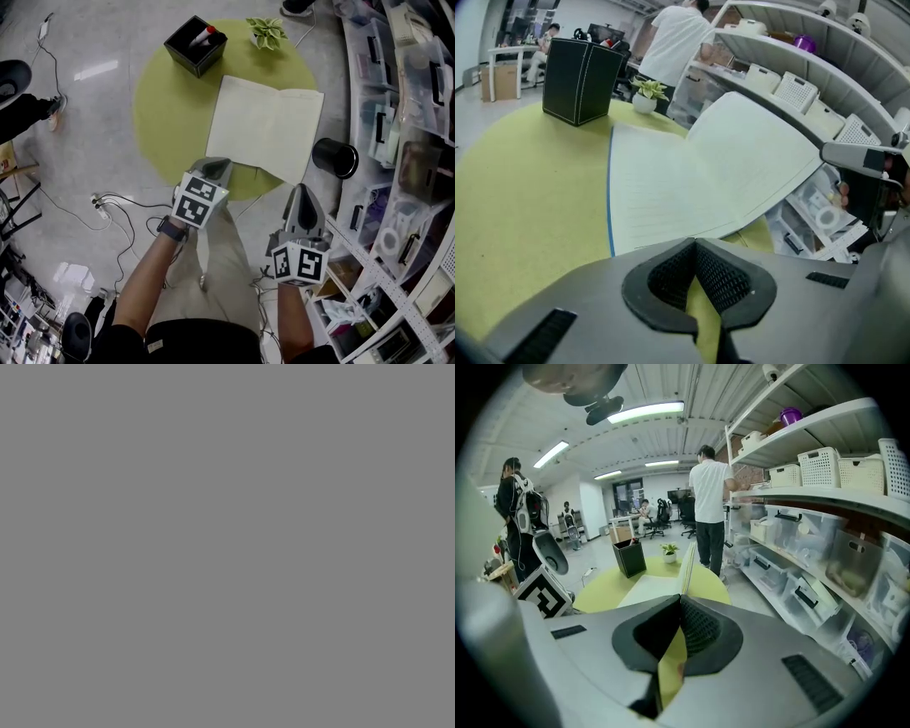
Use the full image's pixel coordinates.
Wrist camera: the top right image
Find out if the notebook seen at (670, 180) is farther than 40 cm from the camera No.
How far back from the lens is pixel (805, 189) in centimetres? Around 56.5 cm.
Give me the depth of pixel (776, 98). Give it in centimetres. Around 60.2 cm.
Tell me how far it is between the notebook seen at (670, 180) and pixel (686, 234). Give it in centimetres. Around 6.9 cm.
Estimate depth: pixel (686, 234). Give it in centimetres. Around 13.1 cm.
